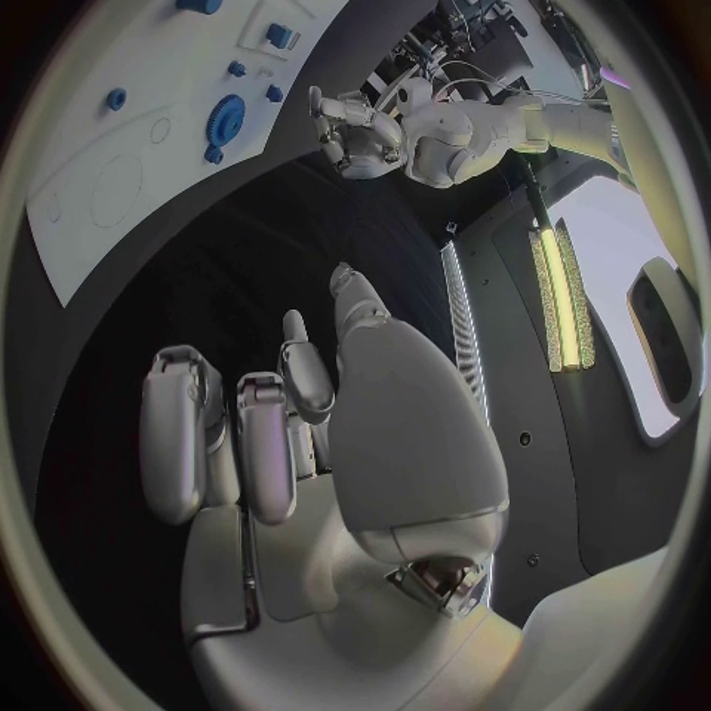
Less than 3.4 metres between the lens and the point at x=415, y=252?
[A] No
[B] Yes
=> B
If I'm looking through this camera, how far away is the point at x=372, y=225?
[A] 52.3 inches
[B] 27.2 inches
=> A
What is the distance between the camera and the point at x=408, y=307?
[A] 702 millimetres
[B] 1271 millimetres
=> B
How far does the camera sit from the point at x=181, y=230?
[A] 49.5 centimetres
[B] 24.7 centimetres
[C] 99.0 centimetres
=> B
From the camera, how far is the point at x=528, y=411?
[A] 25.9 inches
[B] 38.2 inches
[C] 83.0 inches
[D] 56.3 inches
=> B
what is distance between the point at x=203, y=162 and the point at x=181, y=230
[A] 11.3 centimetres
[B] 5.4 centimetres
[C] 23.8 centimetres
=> A
